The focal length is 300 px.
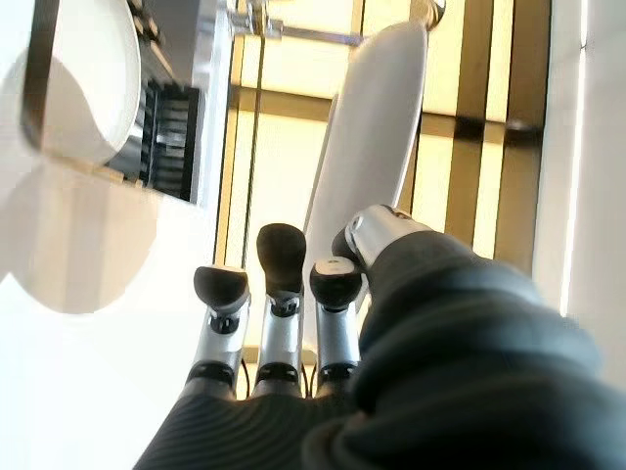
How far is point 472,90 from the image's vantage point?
0.723m

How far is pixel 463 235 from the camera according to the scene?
72.0 centimetres

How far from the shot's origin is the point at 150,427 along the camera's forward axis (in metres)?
0.424

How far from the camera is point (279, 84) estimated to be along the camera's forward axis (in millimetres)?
652

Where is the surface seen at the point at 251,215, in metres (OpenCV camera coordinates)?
(-0.126, -0.052, 0.647)

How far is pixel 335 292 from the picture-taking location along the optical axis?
95 millimetres

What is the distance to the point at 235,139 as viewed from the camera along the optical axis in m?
0.644

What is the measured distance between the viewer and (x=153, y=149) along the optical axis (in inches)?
19.49

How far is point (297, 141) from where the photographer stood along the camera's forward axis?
658mm

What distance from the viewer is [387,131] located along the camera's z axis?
0.513ft

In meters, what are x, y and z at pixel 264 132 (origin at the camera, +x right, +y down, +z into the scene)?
(-0.099, -0.232, 0.651)

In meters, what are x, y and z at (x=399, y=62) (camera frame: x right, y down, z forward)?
(0.047, -0.094, 0.160)
